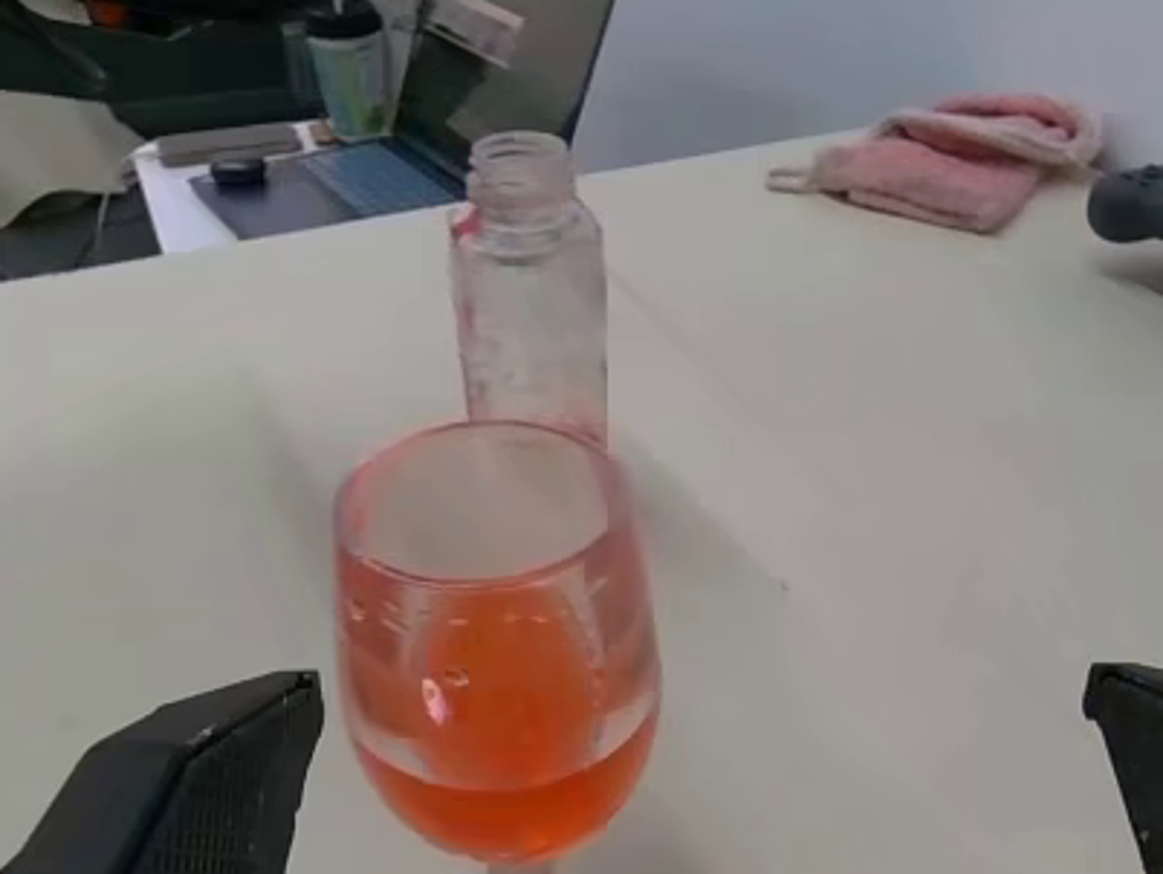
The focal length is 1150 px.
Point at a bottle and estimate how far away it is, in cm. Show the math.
Position in the image: (527, 238)
Edge pixels: (455, 291), (603, 287)
Span in pixels = √((603 - 455)² + (291 - 287)²) = 148 px
Real span ≈ 5.3 cm
Distance from the camera = focal length · real span / span in pixels = 1150 · 5.3 / 148 = 41.2 cm
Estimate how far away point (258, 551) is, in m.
0.473
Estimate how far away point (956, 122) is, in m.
0.765
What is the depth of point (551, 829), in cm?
22.5
